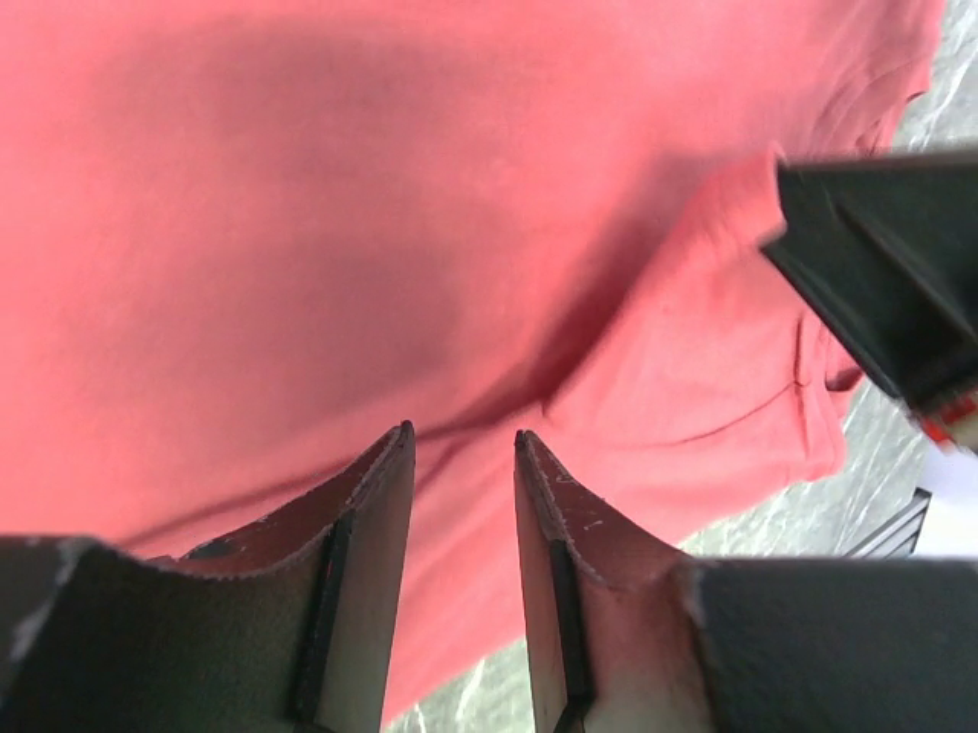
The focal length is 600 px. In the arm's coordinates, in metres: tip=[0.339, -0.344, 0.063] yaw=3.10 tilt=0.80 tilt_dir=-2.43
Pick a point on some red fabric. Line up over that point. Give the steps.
Red fabric: at (300, 228)
Spot straight below the gripper: (378, 383)
Offset right in the picture ≈ -0.020 m
Offset up in the picture ≈ 0.048 m
Picture right, in the arm's axes = (cos(yaw), sin(yaw)) = (cos(3.10), sin(3.10)) = (-0.999, 0.042)
Picture up, in the arm's axes = (-sin(yaw), cos(yaw)) = (-0.042, -0.999)
Move = offset right × picture right + offset up × picture up = -0.020 × (-0.999, 0.042) + 0.048 × (-0.042, -0.999) = (0.018, -0.049) m
Goal = tip + move = (0.339, -0.344) + (0.018, -0.049) = (0.357, -0.393) m
Distance to move = √(0.018² + (-0.049)²) = 0.052 m
Lined up already (within 0.02 m)? 0.052 ≥ 0.02, so no
